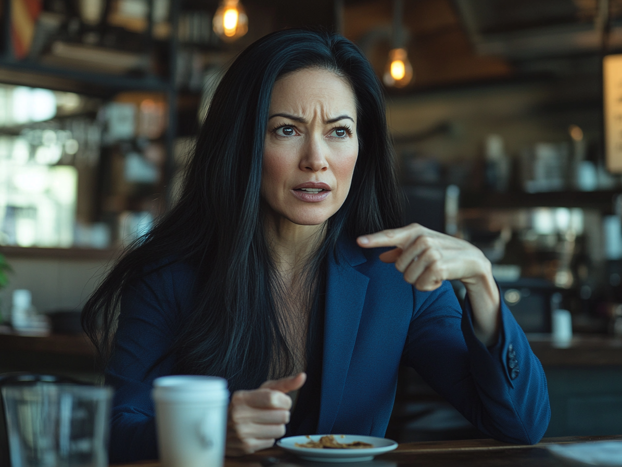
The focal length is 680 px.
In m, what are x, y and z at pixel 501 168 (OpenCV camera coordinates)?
(1.47, -0.50, 5.21)

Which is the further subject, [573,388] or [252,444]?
[573,388]

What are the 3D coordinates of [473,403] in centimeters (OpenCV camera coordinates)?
(32, 33, 132)

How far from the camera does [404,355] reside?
155cm

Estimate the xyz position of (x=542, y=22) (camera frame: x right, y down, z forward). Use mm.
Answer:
(1517, -1382, 4418)

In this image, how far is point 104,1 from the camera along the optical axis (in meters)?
4.35

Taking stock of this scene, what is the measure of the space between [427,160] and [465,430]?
330cm

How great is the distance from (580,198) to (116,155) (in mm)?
3468

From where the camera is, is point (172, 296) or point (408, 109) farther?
point (408, 109)

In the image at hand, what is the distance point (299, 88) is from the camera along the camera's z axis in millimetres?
1482

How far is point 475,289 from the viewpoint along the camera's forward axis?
1.21 metres

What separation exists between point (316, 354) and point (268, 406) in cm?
53

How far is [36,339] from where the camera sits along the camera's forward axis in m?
2.75

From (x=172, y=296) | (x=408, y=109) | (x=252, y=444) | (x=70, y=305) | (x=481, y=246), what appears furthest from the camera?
(x=408, y=109)

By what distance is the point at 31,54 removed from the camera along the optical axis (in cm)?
410

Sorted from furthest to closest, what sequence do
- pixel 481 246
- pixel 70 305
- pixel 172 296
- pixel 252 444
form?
pixel 481 246 > pixel 70 305 > pixel 172 296 > pixel 252 444

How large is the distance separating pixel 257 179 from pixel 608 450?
85 centimetres

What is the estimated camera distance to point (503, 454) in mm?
1107

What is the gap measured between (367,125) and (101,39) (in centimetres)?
316

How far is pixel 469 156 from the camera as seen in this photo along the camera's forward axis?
18.1ft

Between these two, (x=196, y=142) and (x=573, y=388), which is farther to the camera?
(x=573, y=388)

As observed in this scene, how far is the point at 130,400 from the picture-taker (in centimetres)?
123

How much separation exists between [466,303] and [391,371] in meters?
0.30
